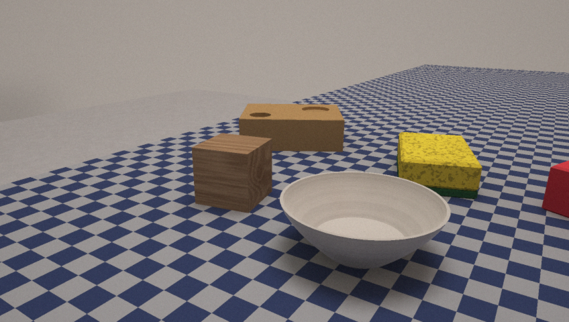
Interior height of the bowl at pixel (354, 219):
23mm
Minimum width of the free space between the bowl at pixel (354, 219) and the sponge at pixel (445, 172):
51mm
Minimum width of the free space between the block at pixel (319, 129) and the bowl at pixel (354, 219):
143mm
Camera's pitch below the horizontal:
18 degrees
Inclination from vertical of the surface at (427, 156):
90 degrees
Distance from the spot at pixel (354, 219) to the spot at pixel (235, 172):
82mm
